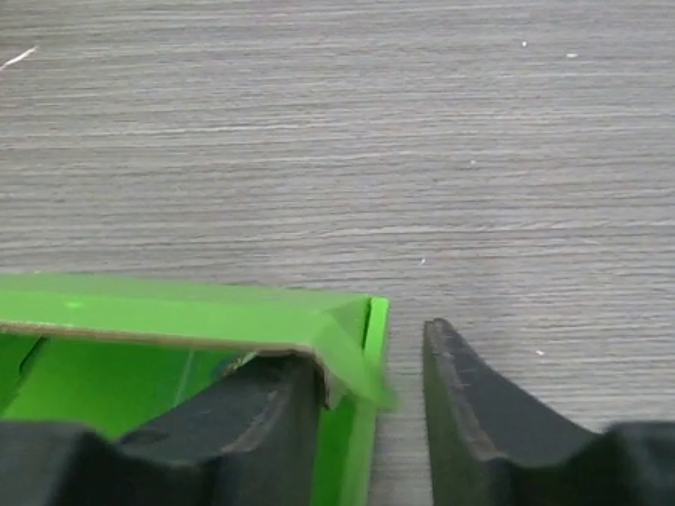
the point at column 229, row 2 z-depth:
295 mm.
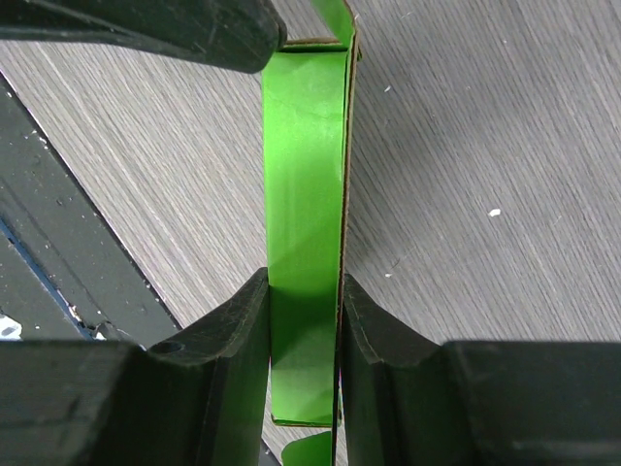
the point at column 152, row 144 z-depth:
203 mm.
